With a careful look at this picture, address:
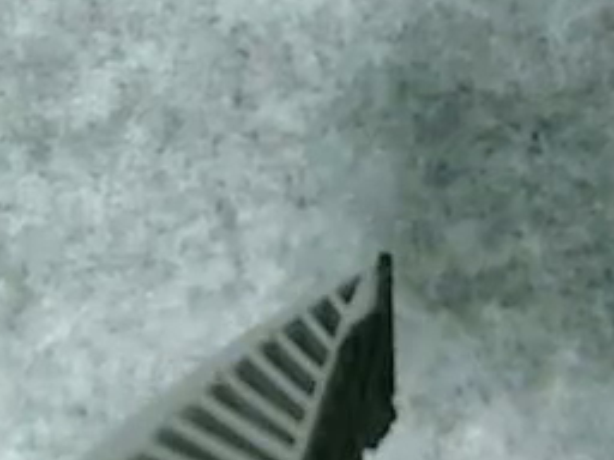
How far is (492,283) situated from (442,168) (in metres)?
0.016

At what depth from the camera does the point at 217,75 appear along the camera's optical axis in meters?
0.134

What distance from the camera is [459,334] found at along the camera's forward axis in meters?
0.138

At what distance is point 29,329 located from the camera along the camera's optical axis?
0.143m

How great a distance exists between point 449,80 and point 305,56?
0.059 ft

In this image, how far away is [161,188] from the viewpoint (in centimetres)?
13.8

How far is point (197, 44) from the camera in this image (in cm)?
13.4

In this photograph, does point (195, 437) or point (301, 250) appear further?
point (301, 250)

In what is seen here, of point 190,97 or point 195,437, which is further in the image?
point 190,97

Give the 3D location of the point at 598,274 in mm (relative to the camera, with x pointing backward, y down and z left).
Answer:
(-134, 6, -36)

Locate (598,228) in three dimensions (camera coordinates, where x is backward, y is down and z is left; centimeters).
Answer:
(-13.3, 0.0, -3.6)

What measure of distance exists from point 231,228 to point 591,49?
0.163ft

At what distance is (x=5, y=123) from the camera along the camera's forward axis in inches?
5.44

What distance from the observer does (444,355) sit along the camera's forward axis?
0.138 m

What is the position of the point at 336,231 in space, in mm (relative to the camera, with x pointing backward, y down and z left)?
(-137, 0, -4)

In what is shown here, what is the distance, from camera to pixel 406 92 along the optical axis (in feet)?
0.434

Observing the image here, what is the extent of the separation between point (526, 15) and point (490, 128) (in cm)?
1.5

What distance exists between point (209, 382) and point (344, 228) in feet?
0.121

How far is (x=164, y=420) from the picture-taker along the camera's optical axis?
0.100m

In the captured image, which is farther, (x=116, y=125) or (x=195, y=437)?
(x=116, y=125)
